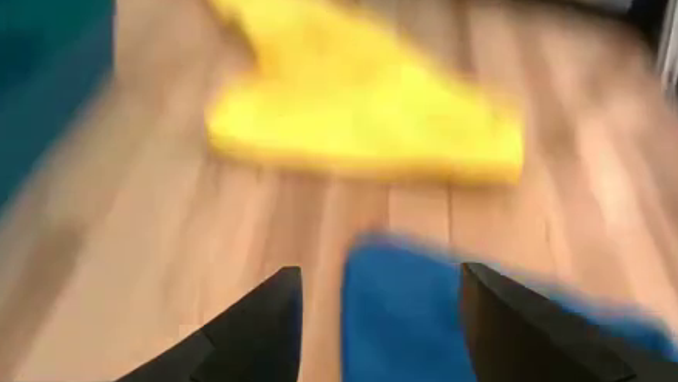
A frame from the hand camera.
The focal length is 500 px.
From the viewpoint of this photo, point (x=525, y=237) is 366 millimeters away.
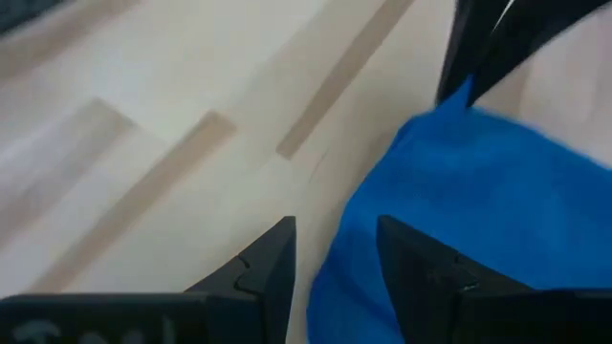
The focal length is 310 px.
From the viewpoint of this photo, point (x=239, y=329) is 46 millimeters away.
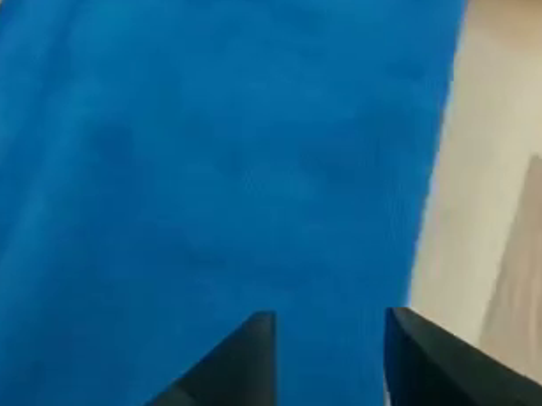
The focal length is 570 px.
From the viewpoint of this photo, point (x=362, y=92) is 204 millimeters away.
